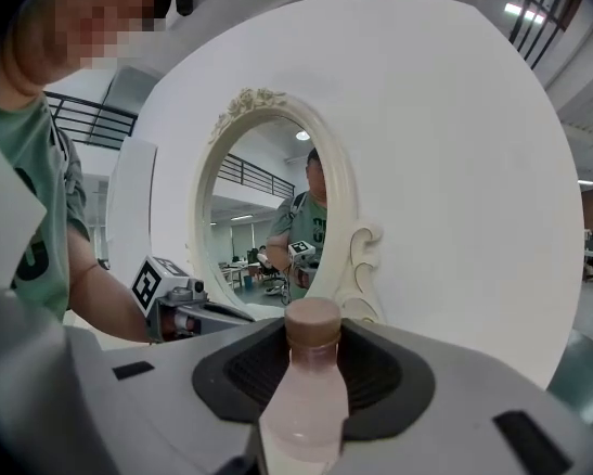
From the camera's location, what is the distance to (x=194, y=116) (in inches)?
22.85

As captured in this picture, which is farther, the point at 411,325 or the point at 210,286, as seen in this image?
the point at 210,286

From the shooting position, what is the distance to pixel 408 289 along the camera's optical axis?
0.240 m

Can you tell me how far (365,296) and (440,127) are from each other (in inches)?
13.70

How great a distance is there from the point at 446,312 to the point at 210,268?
2.113 feet

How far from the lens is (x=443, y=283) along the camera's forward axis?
21.1cm

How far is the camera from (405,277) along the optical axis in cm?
24.2

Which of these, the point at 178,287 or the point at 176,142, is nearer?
the point at 178,287

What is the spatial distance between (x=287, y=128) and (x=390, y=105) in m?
0.248

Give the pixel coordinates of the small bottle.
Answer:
(305,401)

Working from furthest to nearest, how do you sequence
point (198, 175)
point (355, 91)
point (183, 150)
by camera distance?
point (183, 150) > point (198, 175) > point (355, 91)

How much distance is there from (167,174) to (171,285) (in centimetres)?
85.9

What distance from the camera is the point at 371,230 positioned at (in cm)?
26.5

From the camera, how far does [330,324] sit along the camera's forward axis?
0.281 ft

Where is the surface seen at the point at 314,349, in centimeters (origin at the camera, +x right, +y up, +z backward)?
(1.0, -6.9, -8.8)

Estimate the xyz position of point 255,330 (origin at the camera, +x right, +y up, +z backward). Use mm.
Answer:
(-24, -51, -83)

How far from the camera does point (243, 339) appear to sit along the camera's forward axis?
7.1 cm

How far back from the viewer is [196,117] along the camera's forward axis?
0.566 meters
